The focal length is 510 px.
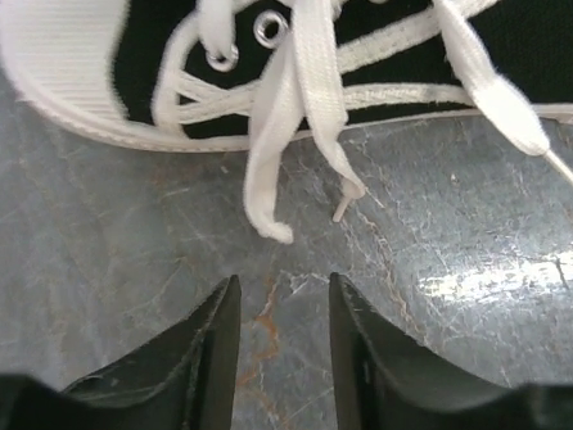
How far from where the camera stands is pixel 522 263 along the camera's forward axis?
0.177 meters

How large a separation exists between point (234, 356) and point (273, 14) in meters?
0.088

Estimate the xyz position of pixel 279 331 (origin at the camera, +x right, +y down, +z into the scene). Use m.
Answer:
(-0.003, 0.044, 0.190)

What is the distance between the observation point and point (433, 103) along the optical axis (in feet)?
0.401

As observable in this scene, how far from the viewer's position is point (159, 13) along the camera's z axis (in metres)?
0.146

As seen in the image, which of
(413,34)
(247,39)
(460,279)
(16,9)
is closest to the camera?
(413,34)

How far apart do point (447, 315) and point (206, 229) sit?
0.094 m

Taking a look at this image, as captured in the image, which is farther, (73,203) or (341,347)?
(73,203)

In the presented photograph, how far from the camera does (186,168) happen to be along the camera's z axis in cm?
19.0

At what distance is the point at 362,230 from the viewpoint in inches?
7.21

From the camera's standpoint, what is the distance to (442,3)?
3.86 inches

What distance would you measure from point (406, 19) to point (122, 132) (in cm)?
8.8

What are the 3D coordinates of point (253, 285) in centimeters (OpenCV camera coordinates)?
(-1.2, 2.7, 19.0)

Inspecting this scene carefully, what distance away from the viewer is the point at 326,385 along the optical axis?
0.189 metres

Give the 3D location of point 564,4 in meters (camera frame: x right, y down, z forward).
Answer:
(0.055, -0.042, 0.099)

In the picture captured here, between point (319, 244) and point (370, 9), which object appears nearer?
point (370, 9)

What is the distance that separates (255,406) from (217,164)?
9.4cm

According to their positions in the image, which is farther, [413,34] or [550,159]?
[550,159]

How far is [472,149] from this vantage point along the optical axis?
0.577ft

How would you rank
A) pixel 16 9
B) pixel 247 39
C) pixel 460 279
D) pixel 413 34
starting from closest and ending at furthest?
pixel 413 34 → pixel 247 39 → pixel 16 9 → pixel 460 279

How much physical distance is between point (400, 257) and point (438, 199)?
2.5 cm

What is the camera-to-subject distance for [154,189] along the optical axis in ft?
0.631

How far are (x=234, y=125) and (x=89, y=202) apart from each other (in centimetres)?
8.6
